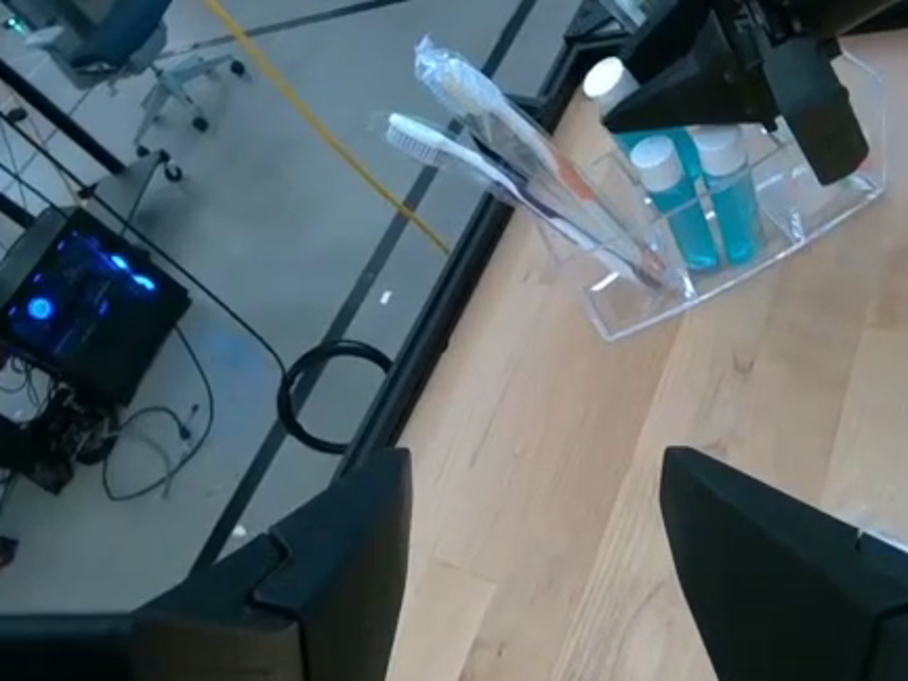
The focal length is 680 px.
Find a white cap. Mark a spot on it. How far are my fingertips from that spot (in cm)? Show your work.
Where the fingertips would meet: pixel (532, 470), depth ≈ 11.0 cm
White cap: pixel (654, 156), depth ≈ 35.0 cm
Ahead = object depth − fingertip depth = 35.0 − 11.0 = 24.0 cm
Right of the fingertips ≈ 8.5 cm
Down from the fingertips ≈ -11.9 cm
Total distance = √(ahead² + right² + down²) = √(24.0² + 8.5² + (-11.9)²) = 28.1 cm
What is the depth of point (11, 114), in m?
2.635
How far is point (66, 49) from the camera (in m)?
3.132
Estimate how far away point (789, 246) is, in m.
0.391
